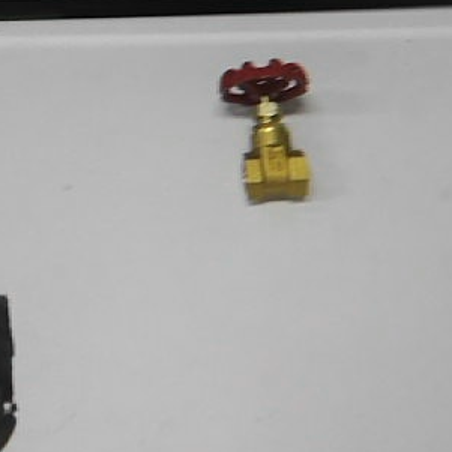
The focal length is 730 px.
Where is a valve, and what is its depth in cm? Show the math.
Location: (275, 167)
Endpoints: (262, 66), (271, 199)
Size in the image = √((271 − 262)² + (199 − 66)²) = 133 px
Real size ≈ 7.3 cm
Depth = focal length × real size ÷ size in the image = 730 × 7.3 ÷ 133 = 40.1 cm
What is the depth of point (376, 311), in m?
0.387
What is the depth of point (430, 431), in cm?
36.0
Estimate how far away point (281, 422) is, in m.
0.358
